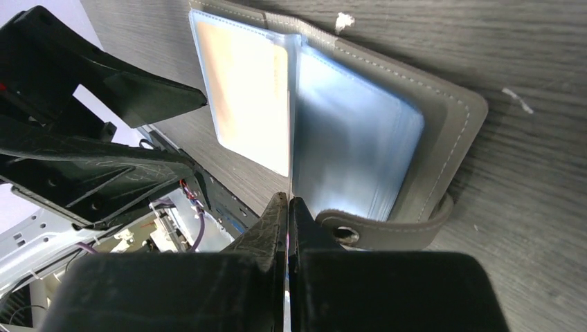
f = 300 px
the surface at (42, 131) distance from viewpoint (inches) = 6.4
larger camera distance the surface at (516, 54) or the surface at (518, 294) = surface at (518, 294)
the surface at (19, 107) camera depth (inches) = 7.2
range to the surface at (110, 272) (inches) = 1.3
the surface at (142, 66) depth from viewpoint (inches) = 15.1
distance from camera to the surface at (25, 208) (inches) = 24.1
